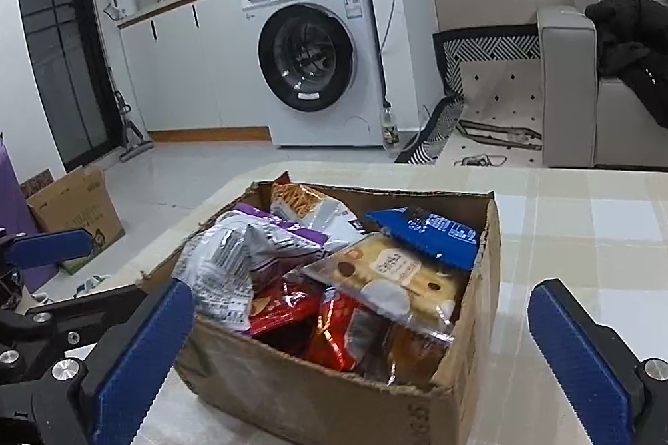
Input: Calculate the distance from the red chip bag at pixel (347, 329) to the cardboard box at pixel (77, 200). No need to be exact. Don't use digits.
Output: one thousand seven hundred ninety-six millimetres
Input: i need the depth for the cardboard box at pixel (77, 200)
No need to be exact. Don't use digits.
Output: one thousand four hundred ninety-five millimetres
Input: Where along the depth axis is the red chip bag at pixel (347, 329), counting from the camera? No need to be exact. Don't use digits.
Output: two hundred thirteen millimetres
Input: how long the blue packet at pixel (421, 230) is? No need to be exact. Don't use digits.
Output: sixty-nine millimetres
